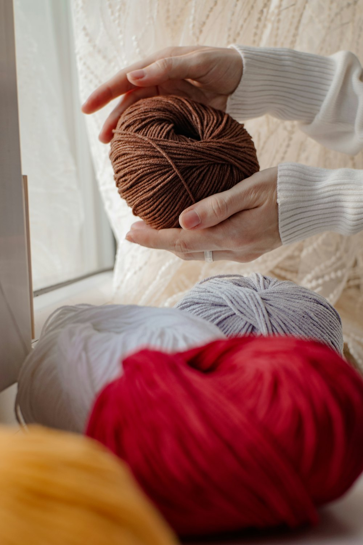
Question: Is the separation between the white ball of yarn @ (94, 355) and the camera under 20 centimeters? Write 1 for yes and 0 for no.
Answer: 0

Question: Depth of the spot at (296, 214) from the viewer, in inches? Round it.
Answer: 22 inches from the camera.

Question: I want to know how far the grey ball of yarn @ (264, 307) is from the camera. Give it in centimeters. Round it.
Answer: It's 44 centimeters away.

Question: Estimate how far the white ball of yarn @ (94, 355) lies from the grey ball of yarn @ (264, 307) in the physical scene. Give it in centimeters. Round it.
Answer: The distance is about 13 centimeters.

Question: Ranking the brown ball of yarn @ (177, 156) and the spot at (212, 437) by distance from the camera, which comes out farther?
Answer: Looks like the brown ball of yarn @ (177, 156).

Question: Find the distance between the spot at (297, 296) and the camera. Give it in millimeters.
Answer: 462 millimeters.

